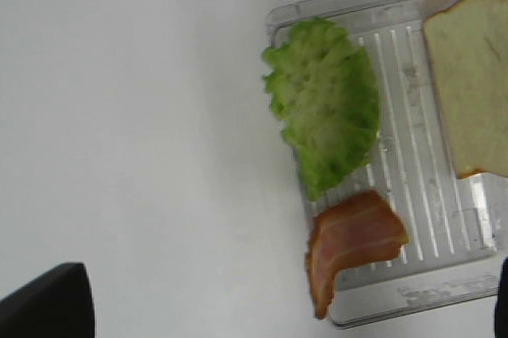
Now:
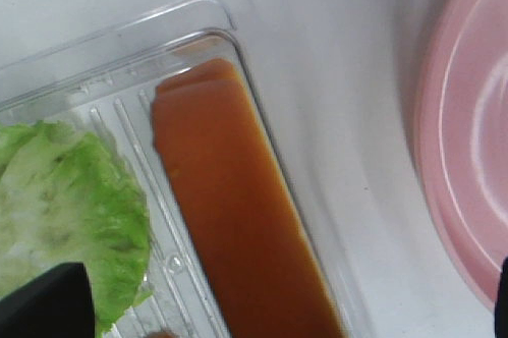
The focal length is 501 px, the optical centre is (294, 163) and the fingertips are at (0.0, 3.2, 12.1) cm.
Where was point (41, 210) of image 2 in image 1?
[328, 89]
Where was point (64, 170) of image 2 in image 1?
[346, 67]
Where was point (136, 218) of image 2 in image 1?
[373, 109]
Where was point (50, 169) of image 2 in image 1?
[339, 63]
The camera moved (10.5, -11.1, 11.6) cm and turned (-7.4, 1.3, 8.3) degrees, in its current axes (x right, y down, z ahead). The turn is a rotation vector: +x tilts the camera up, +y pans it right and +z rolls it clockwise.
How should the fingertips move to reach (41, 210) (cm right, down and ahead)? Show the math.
Same point in image 1: (328, 89)
Lens distortion: small
With the camera's turn undone = (328, 89) rotated by (7.4, -1.3, -8.3) degrees = (301, 18)
Parallax in x = 301 − 41 = 260 px
Pixels from centre = 301 − 294 = 7 px
Depth = (focal length × move right − pixels from centre × move ahead) ÷ parallax = (501 × 10.5 − 7 × 11.6) ÷ 260 = (5260.5 − 81.2) ÷ 260 = 5179.3 ÷ 260 = 19.9 cm
Right of the camera ≈ -9.9 cm
Down from the camera ≈ 1.9 cm
Offset = (right, down, depth) − fingertips = (-9.9, 1.9, 19.9) − (0.0, 3.2, 12.1) = (-9.9, -1.3, 7.8) cm
If I closed now, would that point be between the fingertips? no
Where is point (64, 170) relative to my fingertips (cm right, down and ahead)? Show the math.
Same point in image 1: (346, 67)
Lens distortion: small
With the camera's turn undone = (346, 67) rotated by (7.4, -1.3, -8.3) degrees = (317, -8)
Parallax in x = 317 − 64 = 253 px
Pixels from centre = 317 − 294 = 23 px
Depth = (focal length × move right − pixels from centre × move ahead) ÷ parallax = (501 × 10.5 − 23 × 11.6) ÷ 253 = (5260.5 − 266.8) ÷ 253 = 4993.7 ÷ 253 = 19.7 cm
Right of the camera = (x − centre x) × depth ÷ focal length = (64 − 294) × 19.7 ÷ 501 = -9.0 cm
Down from the camera = (y − centre y) × depth ÷ focal length = (170 − 163) × 19.7 ÷ 501 = 0.3 cm
Offset = (right, down, depth) − fingertips = (-9.0, 0.3, 19.7) − (0.0, 3.2, 12.1) = (-9.0, -2.9, 7.6) cm
If I closed now, would that point be between the fingertips? no
